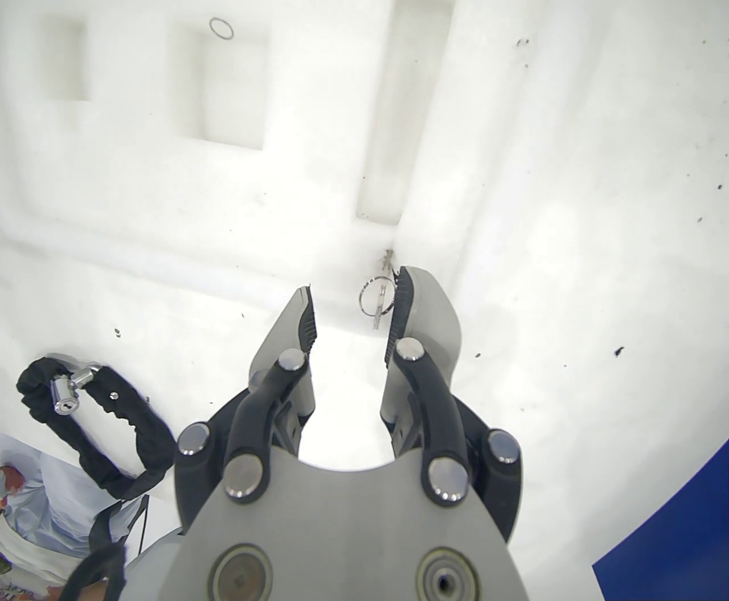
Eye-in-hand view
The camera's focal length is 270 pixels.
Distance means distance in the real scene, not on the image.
Query: The spot at (x=199, y=78) from the spot at (x=420, y=468), distance? A rough figure will do. Answer in a sentence.
Result: The direct distance between the spot at (x=199, y=78) and the spot at (x=420, y=468) works out to 195 millimetres.
Query: How far does the camera sit from the spot at (x=446, y=161)? A rough figure will do. Answer in a sentence.
Result: The spot at (x=446, y=161) lies at roughly 141 millimetres from the camera.
Query: The spot at (x=420, y=468) and the spot at (x=136, y=366): which is further from the camera? Answer in a sentence.
Result: Of the spot at (x=420, y=468) and the spot at (x=136, y=366), the one with the larger depth is the spot at (x=136, y=366).
Query: Along the viewing direction, how far away is the spot at (x=205, y=41)? A rough figure will do. Answer in a sentence.
Result: From where the picture was taken, the spot at (x=205, y=41) is about 126 millimetres away.
